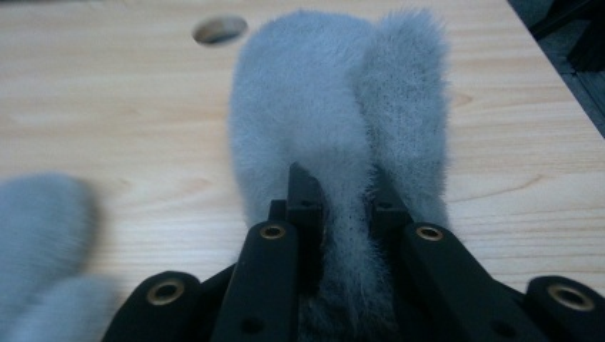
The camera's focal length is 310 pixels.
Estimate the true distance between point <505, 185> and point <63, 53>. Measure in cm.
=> 37.7 cm.
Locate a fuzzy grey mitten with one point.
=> <336, 143>
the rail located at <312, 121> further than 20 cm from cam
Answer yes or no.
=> I can't see the rail here.
